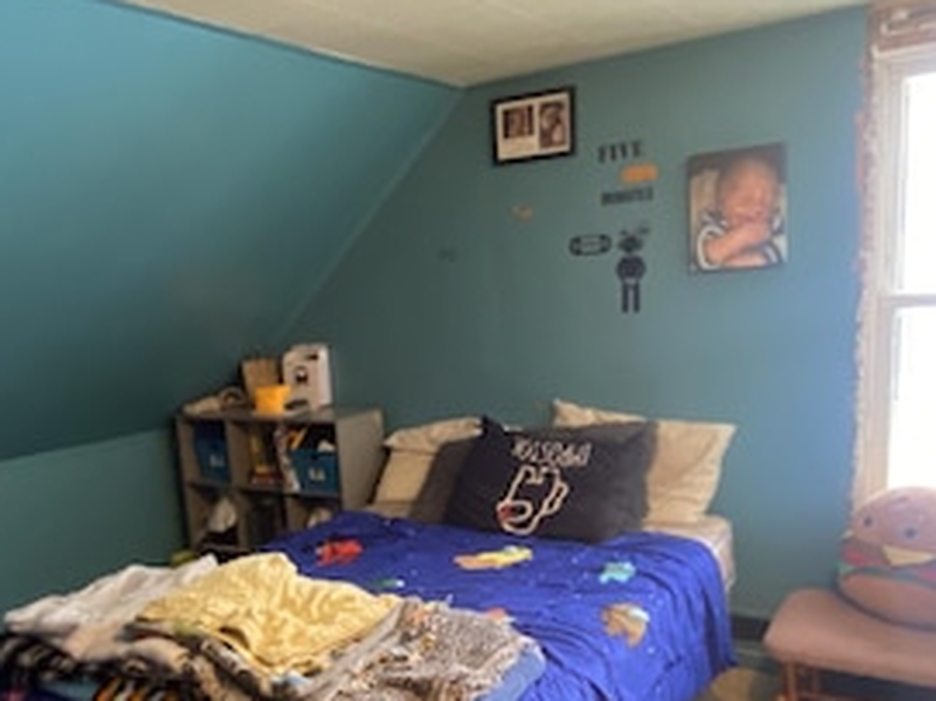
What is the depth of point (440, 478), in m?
3.238
